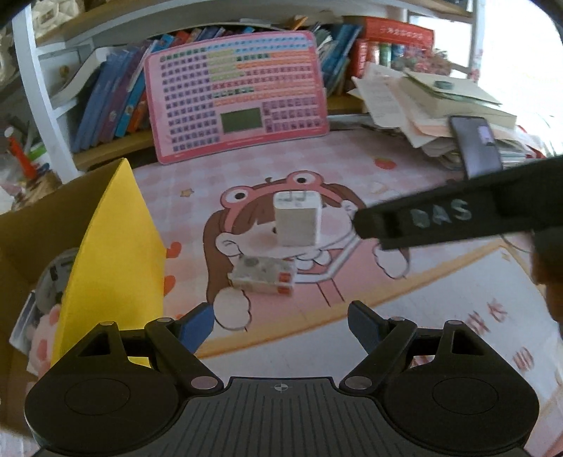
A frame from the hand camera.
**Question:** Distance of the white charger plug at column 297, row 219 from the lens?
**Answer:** 9.6in

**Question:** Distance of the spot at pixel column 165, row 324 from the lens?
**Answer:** 3.7in

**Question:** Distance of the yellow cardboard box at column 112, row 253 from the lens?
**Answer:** 5.9in

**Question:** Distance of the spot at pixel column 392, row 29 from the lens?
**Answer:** 16.7in

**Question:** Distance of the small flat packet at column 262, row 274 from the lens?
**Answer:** 9.0in

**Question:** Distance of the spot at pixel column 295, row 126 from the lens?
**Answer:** 17.4in

